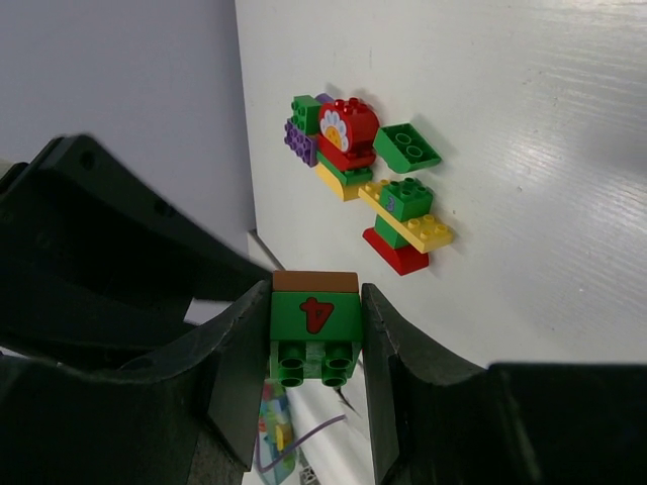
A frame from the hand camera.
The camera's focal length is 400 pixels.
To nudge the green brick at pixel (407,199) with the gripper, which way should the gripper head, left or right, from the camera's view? right
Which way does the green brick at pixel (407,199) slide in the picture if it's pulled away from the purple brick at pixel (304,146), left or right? right
